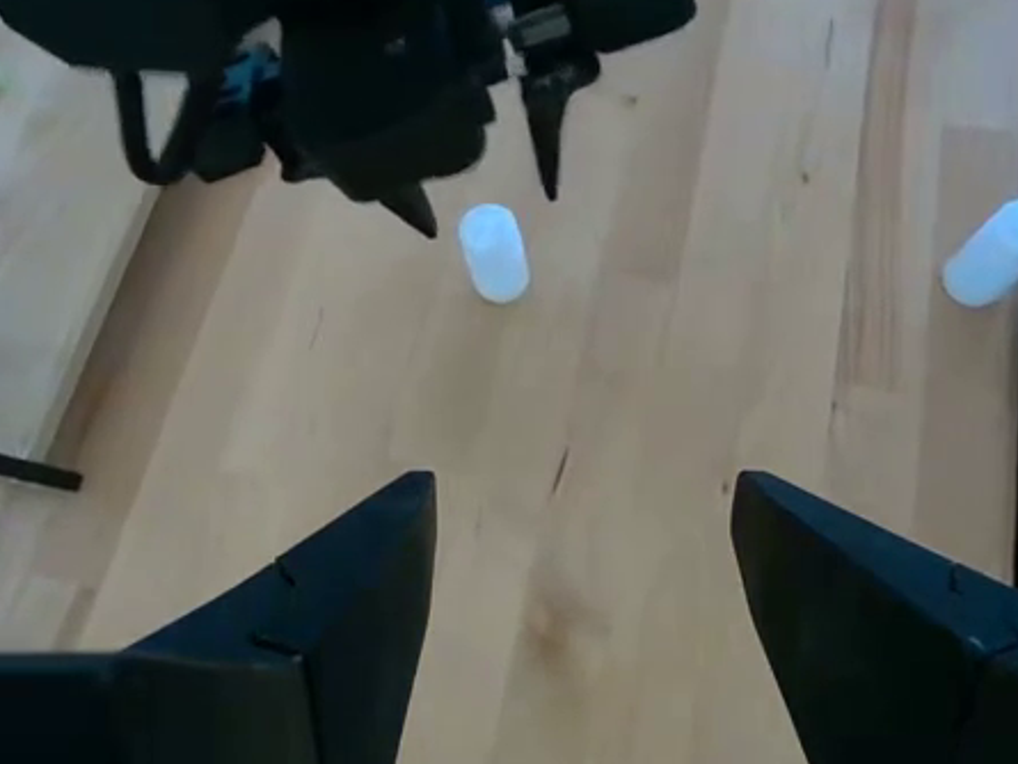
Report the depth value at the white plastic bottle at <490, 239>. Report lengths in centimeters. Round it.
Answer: 39
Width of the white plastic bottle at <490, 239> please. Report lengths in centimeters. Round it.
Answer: 3
